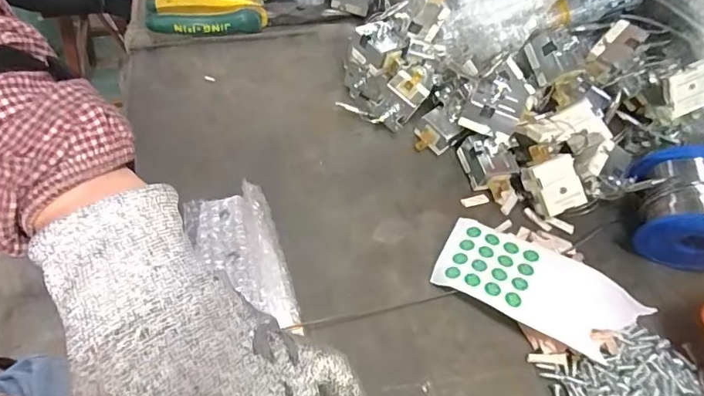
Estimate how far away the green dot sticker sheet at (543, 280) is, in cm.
30.0
